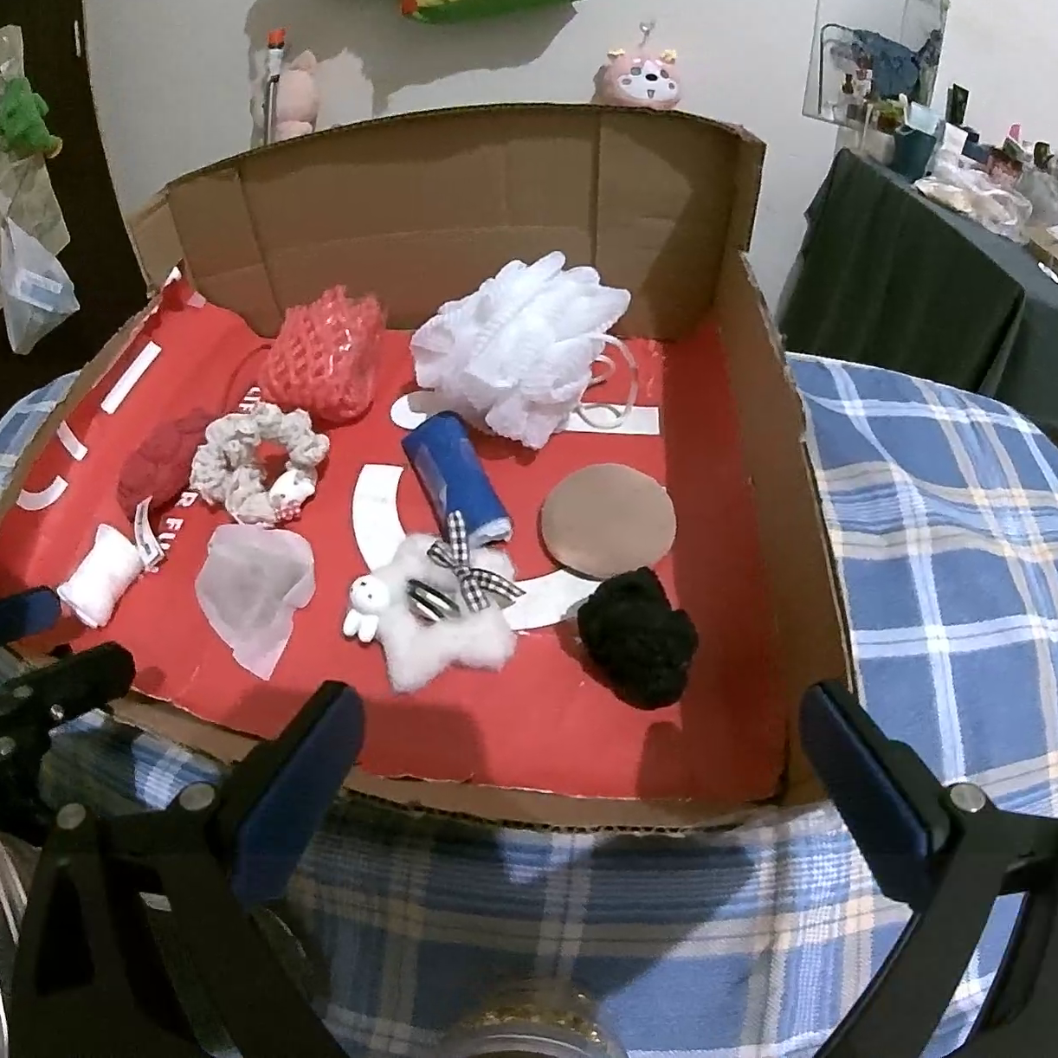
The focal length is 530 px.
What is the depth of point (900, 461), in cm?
24.6
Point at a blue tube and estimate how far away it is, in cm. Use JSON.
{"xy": [441, 454], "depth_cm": 21.8}
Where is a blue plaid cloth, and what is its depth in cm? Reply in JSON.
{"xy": [1003, 641], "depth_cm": 18.0}
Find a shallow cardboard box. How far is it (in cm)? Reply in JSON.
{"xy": [407, 211], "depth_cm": 24.2}
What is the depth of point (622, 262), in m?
0.261
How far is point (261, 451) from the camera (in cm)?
22.6
